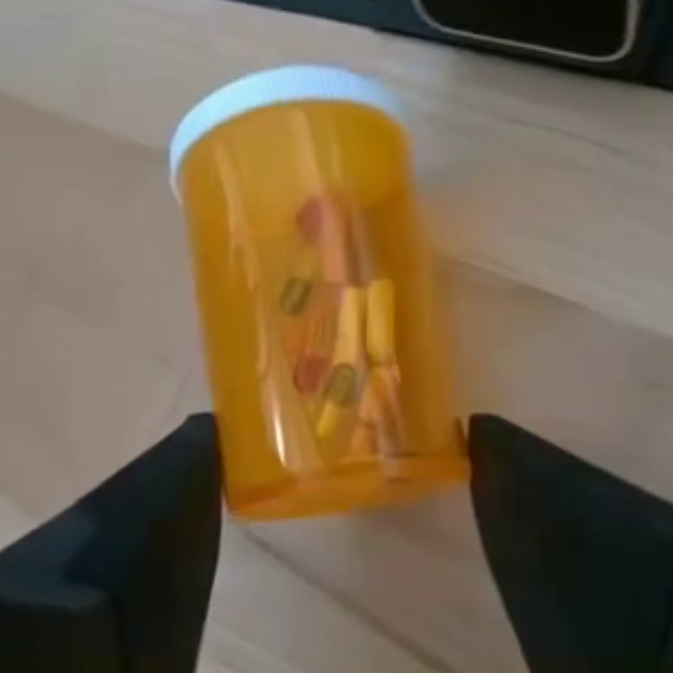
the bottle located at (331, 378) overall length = 67mm
